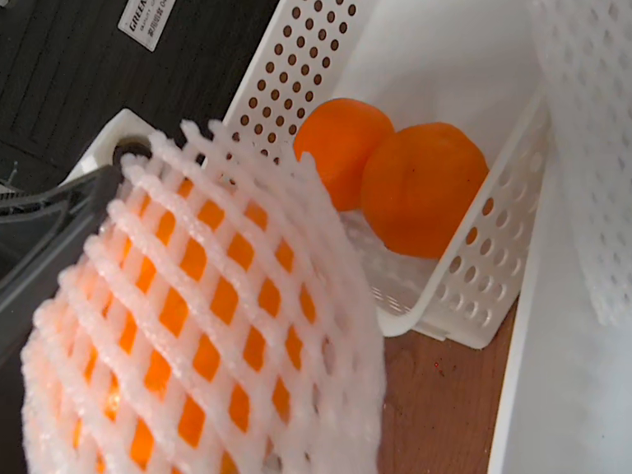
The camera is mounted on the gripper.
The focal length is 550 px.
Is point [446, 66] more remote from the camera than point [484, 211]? yes
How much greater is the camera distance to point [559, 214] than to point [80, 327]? 6.8 in
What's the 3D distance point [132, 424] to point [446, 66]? 15.2 in
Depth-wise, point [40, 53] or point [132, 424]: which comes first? point [132, 424]
